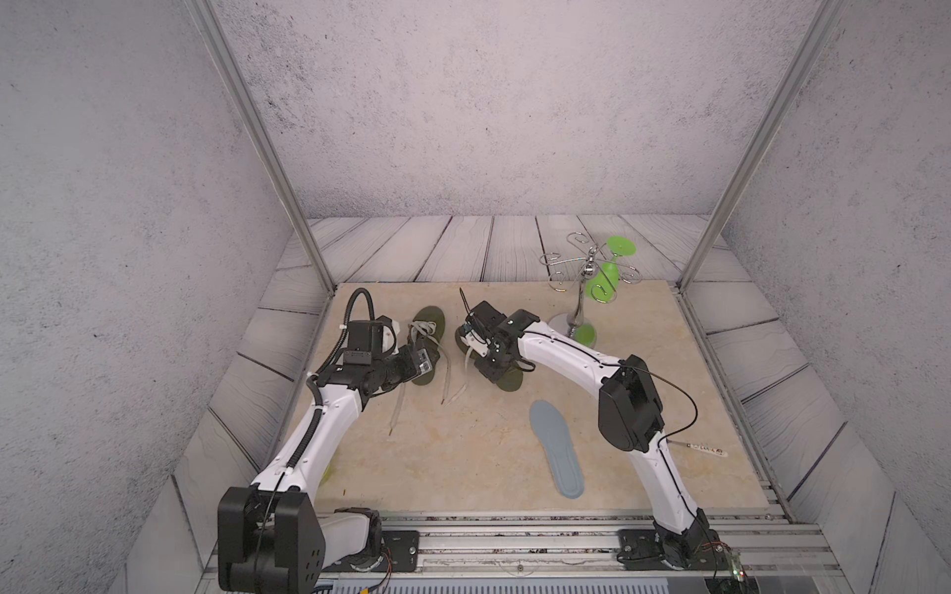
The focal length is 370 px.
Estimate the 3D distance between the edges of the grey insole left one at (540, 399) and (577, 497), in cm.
23.8
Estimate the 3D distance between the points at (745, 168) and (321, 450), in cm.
111.3
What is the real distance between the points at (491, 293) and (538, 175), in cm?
40.5
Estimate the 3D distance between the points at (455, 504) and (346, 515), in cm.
25.7
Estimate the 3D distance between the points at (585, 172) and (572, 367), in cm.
60.7
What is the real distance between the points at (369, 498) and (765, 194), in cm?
117.1
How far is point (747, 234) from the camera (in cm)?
97.7
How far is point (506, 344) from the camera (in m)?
0.691
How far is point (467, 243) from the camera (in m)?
1.151
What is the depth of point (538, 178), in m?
0.994
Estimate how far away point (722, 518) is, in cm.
81.5
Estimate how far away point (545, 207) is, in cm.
106.8
